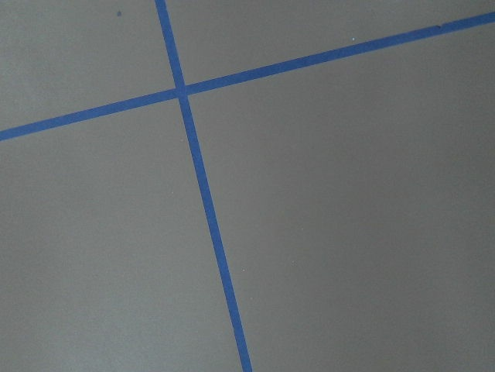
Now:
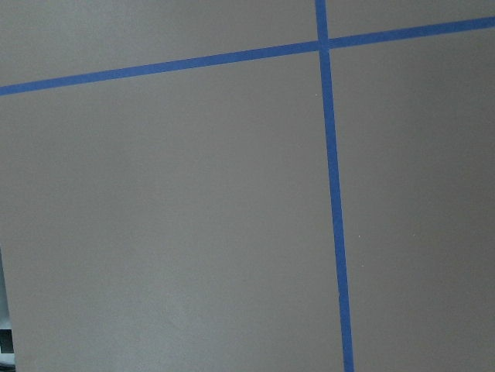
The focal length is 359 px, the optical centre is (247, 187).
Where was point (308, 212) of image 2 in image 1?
[193, 254]
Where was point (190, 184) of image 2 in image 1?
[72, 242]
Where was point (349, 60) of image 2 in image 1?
[208, 103]
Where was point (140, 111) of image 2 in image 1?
[10, 176]
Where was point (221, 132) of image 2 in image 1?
[95, 186]
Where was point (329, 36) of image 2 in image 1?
[186, 83]
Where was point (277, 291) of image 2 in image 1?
[174, 336]
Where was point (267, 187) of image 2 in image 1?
[149, 235]
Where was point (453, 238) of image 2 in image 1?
[329, 259]
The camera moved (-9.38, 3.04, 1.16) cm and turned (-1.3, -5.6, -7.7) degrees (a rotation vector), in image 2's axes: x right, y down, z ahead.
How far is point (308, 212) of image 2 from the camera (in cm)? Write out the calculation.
Same point in image 1: (193, 254)
Lens distortion: small
Corrected for the turn = (193, 254) rotated by (1.3, 5.6, 7.7) degrees = (221, 240)
Parallax in x = 221 − 308 = -87 px
Pixels from centre = 221 − 247 = -26 px
Depth = (focal length × move right − pixels from centre × move ahead) / parallax = (359 × (-9.38) − (-26) × 1.16) / (-87) = (-3367.42 − (-30.16)) / (-87) = -3337.26 / (-87) = 38.4 cm
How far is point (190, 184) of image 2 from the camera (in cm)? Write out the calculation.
Same point in image 1: (72, 242)
Lens distortion: small
Corrected for the turn = (72, 242) rotated by (1.3, 5.6, 7.7) degrees = (109, 211)
Parallax in x = 109 − 190 = -81 px
Pixels from centre = 109 − 247 = -138 px
Depth = (focal length × move right − pixels from centre × move ahead) / parallax = (359 × (-9.38) − (-138) × 1.16) / (-81) = (-3367.42 − (-160.08)) / (-81) = -3207.34 / (-81) = 39.6 cm
